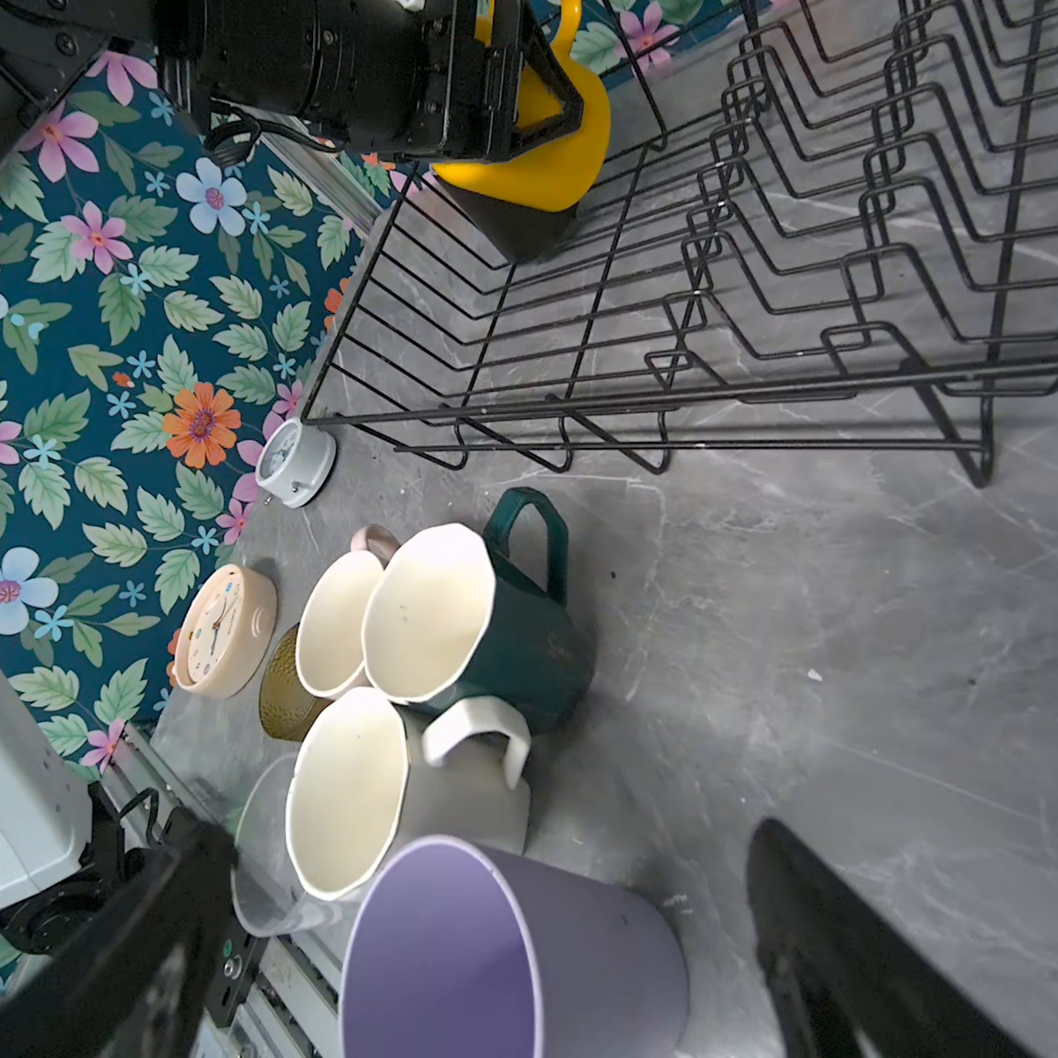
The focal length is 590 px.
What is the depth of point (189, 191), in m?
0.755
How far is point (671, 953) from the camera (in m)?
0.248
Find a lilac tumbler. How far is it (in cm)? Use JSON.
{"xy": [503, 957], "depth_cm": 25.6}
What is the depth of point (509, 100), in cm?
29.3
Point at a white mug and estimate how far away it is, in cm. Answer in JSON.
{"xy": [420, 773], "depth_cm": 25.7}
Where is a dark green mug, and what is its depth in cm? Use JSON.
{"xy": [444, 592], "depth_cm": 32.6}
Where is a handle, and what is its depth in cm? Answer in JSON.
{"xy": [485, 714], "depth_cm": 25.8}
